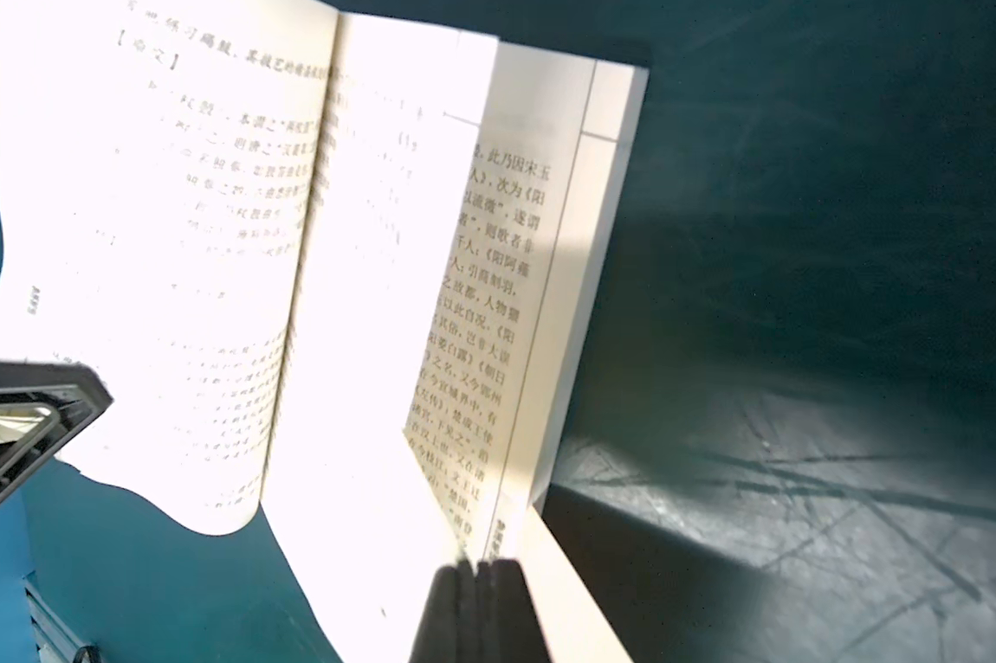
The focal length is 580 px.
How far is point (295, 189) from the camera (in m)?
0.15
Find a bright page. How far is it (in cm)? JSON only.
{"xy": [158, 58], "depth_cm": 12.9}
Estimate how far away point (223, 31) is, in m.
0.13
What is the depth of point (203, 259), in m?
0.16
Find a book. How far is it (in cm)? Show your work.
Location: (309, 199)
Opposite edges: (0, 208), (565, 406)
Span in pixels = √((565 - 0)² + (406 - 208)²) = 599 px
Real span ≈ 16.3 cm
Depth = focal length × real span / span in pixels = 580 × 16.3 / 599 = 15.8 cm
